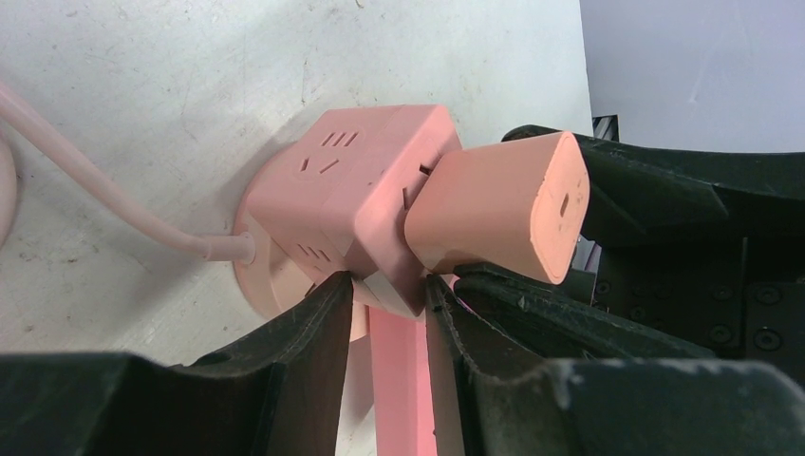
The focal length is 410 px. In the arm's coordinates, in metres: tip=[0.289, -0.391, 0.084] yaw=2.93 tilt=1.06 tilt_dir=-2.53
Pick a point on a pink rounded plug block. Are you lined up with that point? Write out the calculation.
Pink rounded plug block: at (498, 209)
Going straight down, the gripper lands at: (386, 279)
Gap right in the image ~ -0.011 m (as if seen from straight overhead; perspective puts the point's pixel right of the landing spot)
Gap up in the image ~ 0.031 m
Image right, in the arm's axes = (cos(yaw), sin(yaw)) = (cos(2.93), sin(2.93)) = (-0.978, 0.210)
Image up, in the arm's axes = (-sin(yaw), cos(yaw)) = (-0.210, -0.978)
Move = gap right * image right + gap up * image up = -0.011 * (-0.978, 0.210) + 0.031 * (-0.210, -0.978) = (0.004, -0.033) m
New position = tip + move = (0.289, -0.391) + (0.004, -0.033) = (0.293, -0.424) m
Length of the move = sqrt(0.004**2 + (-0.033)**2) = 0.033 m
Lined up (within 0.02 m)? 0.033 >= 0.02, so no
